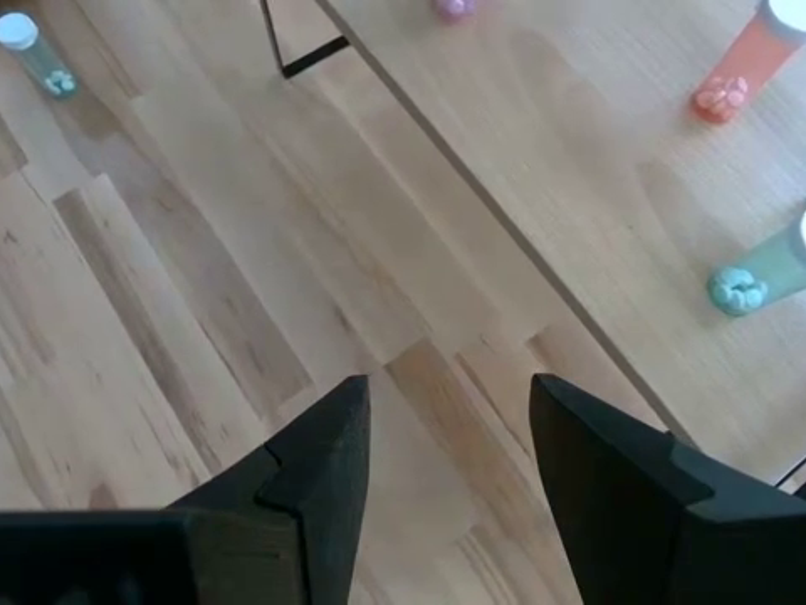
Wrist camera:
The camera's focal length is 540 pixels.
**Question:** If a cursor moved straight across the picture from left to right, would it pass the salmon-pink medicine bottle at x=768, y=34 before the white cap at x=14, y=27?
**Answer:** No.

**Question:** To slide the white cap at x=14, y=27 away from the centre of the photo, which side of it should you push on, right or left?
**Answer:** Right.

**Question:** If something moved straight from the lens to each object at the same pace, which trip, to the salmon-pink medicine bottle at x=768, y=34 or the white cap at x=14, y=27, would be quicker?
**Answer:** The salmon-pink medicine bottle.

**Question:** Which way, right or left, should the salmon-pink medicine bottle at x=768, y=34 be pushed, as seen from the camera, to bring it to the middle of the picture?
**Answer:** Left.

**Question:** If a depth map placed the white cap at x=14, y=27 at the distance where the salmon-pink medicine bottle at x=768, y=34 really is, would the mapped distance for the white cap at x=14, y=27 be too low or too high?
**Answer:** Too low.

